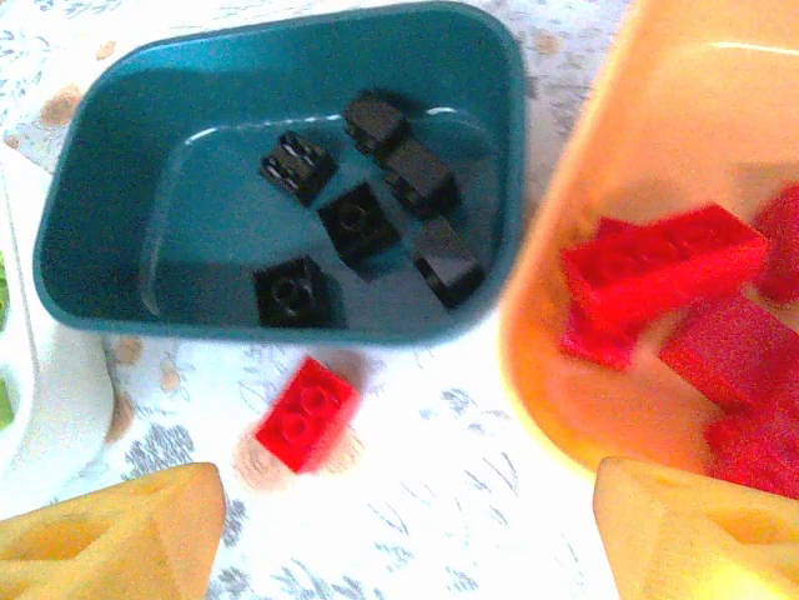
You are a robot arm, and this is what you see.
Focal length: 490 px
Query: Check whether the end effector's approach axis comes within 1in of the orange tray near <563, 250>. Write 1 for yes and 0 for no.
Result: 0
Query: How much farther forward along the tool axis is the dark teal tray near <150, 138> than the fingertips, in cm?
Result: Looks like 24.7cm.
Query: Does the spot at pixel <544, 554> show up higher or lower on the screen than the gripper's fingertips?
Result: In the photo, the spot at pixel <544, 554> appears lower than the gripper's fingertips.
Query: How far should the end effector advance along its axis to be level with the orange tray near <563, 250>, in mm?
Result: Something like 120mm.
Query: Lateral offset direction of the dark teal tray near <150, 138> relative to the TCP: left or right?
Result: Left, that's it.
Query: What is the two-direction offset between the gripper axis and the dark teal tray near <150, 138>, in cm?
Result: Go 15.7cm to the left and 3.5cm up.
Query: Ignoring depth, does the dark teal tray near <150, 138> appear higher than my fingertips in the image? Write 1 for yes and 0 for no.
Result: 1.
